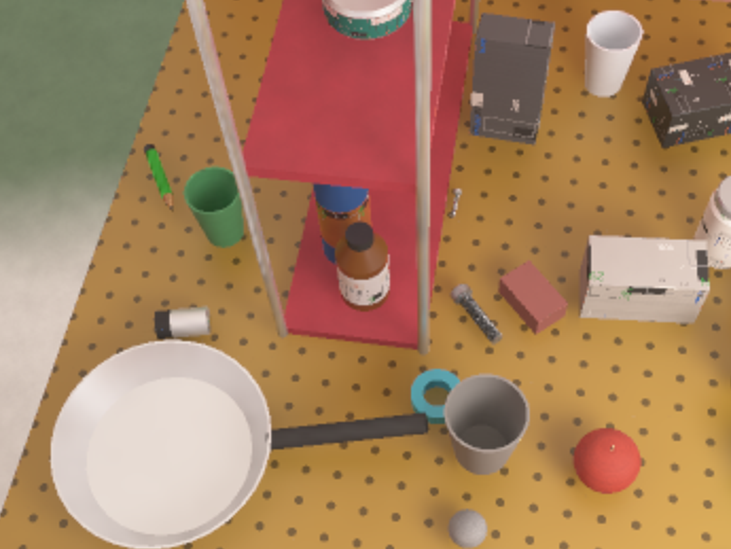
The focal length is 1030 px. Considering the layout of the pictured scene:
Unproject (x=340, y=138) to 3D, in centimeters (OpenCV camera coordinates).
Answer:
(-2.3, -12.1, 93.3)

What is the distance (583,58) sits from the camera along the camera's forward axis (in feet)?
4.550

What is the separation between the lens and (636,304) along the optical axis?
1.152 m

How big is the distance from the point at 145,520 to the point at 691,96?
81.0cm

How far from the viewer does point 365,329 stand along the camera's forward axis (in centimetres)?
118.1

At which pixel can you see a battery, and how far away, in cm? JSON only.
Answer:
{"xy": [183, 323], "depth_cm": 117.8}

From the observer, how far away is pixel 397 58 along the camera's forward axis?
977 mm

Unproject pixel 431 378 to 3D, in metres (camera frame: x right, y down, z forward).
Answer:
(0.073, 0.116, 1.139)

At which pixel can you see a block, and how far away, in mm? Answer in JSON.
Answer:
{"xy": [532, 297], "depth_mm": 1171}

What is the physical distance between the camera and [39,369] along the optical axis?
2104 millimetres

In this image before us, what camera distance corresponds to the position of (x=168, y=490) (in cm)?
110.3

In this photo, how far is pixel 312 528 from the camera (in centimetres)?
107.7

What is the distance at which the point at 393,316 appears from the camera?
1187 millimetres

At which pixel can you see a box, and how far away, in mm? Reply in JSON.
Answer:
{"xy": [509, 77], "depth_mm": 1225}
